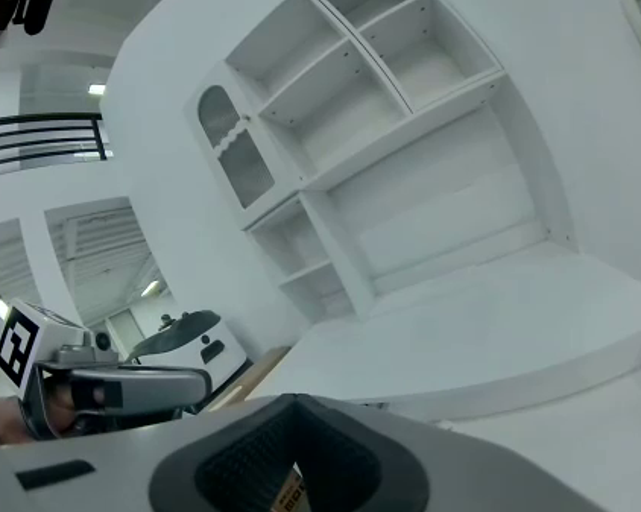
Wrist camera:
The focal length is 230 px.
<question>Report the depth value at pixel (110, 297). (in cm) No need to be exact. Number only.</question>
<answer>337</answer>
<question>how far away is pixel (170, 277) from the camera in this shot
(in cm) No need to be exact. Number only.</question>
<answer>165</answer>
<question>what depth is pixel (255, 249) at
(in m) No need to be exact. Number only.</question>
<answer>0.89</answer>
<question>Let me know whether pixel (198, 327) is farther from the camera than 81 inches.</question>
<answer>no</answer>
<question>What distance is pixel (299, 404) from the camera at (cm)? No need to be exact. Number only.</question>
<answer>9</answer>
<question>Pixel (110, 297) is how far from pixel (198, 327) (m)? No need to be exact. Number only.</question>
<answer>4.19</answer>
